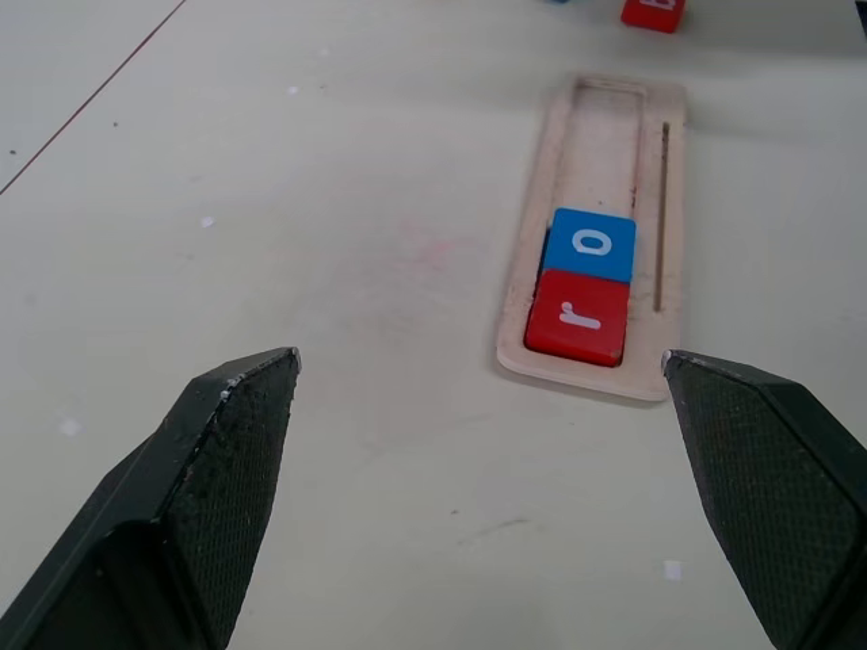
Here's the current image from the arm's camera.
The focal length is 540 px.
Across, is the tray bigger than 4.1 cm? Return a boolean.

true

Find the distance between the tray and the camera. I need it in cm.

approx. 23.3 cm

